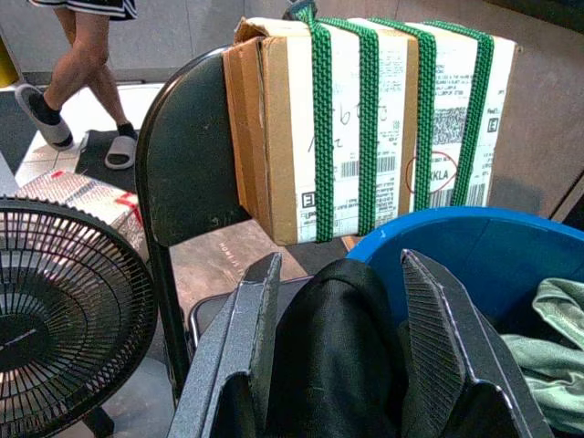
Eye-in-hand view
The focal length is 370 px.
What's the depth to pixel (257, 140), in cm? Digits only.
28
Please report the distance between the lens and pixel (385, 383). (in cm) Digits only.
21
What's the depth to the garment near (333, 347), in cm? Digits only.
20
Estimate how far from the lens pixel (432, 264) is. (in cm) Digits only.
10
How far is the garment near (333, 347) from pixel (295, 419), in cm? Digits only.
4
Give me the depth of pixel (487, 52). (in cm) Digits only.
31
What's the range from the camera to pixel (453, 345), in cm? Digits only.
7
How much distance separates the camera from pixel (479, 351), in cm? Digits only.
7
